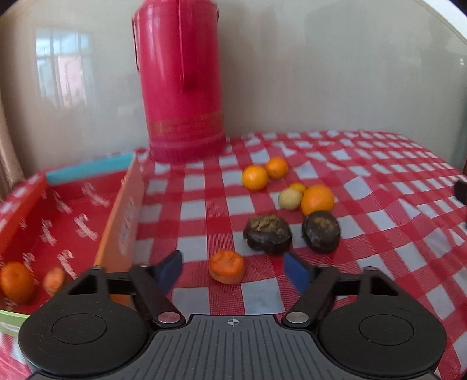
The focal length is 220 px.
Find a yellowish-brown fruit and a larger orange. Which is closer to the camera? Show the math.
Yellowish-brown fruit: pixel (289, 197), depth ≈ 23.5 cm
Larger orange: pixel (318, 197), depth ≈ 21.3 cm
Depths: 21.3 < 23.5
Answer: larger orange
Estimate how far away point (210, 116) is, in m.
0.344
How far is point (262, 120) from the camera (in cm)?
49.1
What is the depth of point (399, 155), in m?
0.385
